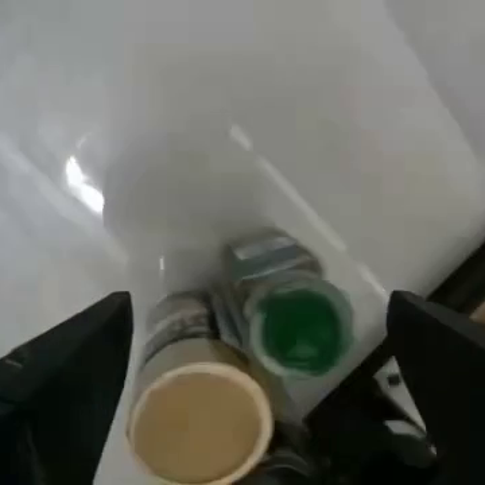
Question: Suppose the tan-lidded jar near [201, 418] leans over sideways onto the green-lidded jar near [299, 328]. Which side of the tan-lidded jar near [201, 418] should be propped, left or right, camera's view?
Answer: Right.

Question: Which of the tan-lidded jar near [201, 418] or the green-lidded jar near [299, 328] has the larger y coordinate if y increases upward in the image?
Answer: The green-lidded jar.

Question: If a vertical line swept across the image from right to left, which would it hit last: the tan-lidded jar near [201, 418] or the green-lidded jar near [299, 328]?
Answer: The tan-lidded jar.

Question: If you cropped rows off the top of the photo one at a time, which of the green-lidded jar near [299, 328] or the tan-lidded jar near [201, 418] would disappear first?
Answer: The green-lidded jar.

